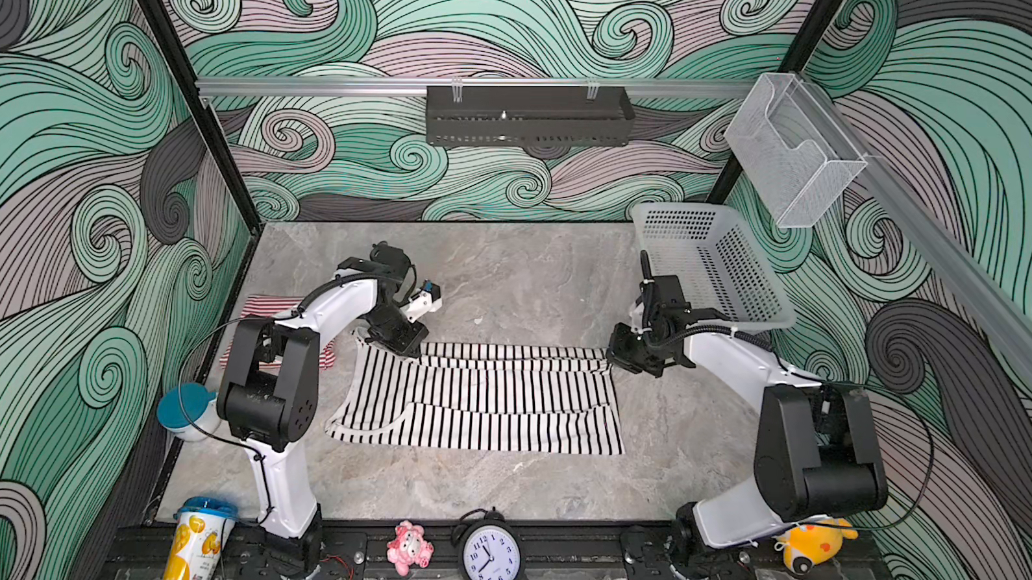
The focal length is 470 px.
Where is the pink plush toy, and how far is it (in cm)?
(407, 547), 72.6 cm
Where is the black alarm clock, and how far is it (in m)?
(492, 556), 0.730 m
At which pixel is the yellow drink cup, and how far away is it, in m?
(203, 523), 0.718 m
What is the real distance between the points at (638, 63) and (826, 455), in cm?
76.5
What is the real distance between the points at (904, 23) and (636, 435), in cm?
78.8
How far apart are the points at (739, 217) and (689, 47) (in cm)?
43.1
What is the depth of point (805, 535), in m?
0.716
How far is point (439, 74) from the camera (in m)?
0.968
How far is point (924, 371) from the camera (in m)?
0.689
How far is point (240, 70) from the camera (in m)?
0.958
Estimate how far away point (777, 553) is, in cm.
73.5
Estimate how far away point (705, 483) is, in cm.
82.7
